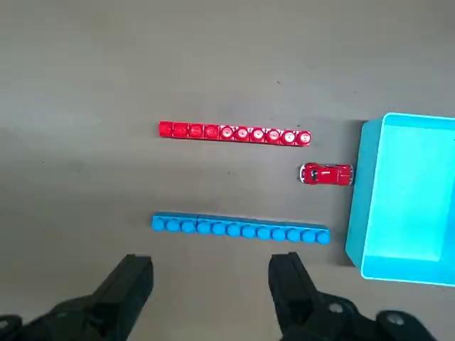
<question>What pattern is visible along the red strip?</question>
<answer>A single row of round shapes runs along the red strip.</answer>
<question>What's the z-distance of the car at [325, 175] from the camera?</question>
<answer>0.589 m.</answer>
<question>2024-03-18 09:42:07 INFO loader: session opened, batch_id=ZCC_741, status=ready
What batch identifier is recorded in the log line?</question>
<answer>ZCC_741</answer>
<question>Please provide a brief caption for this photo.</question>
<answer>Toys and a container before a gripper</answer>
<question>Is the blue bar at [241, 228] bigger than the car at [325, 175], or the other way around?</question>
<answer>bigger is the blue bar</answer>
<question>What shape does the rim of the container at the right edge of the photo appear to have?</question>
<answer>The visible part of the rim appears to be rectangular with slightly rounded corners.</answer>
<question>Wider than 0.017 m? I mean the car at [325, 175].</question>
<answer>yes</answer>
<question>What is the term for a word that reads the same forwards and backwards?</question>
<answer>Such a word is called a palindrome.</answer>
